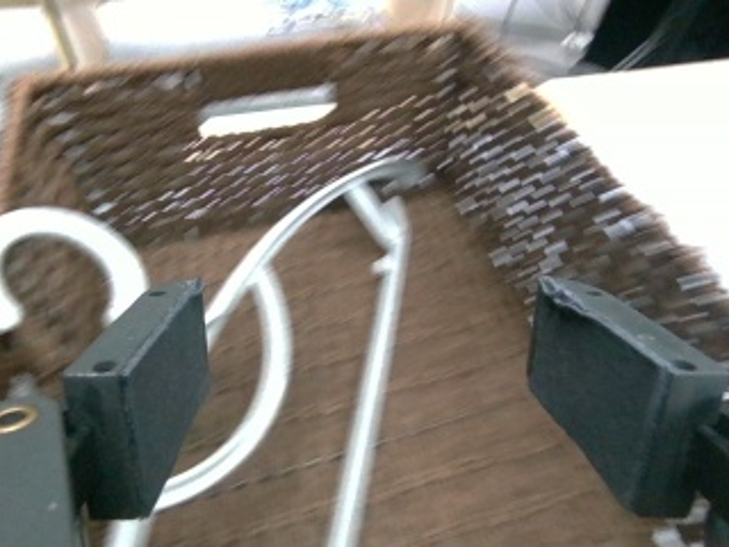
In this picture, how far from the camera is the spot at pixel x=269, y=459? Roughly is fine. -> Roughly 10 inches.
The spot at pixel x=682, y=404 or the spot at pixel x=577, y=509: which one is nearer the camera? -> The spot at pixel x=682, y=404.
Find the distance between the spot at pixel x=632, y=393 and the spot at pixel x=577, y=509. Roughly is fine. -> Roughly 8 inches.
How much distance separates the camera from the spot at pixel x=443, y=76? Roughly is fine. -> Roughly 13 inches.
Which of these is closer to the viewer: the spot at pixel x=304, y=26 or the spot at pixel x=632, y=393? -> The spot at pixel x=632, y=393.
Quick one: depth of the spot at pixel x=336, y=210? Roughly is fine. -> Roughly 14 inches.
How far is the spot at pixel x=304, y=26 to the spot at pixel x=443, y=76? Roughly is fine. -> Roughly 71 inches.
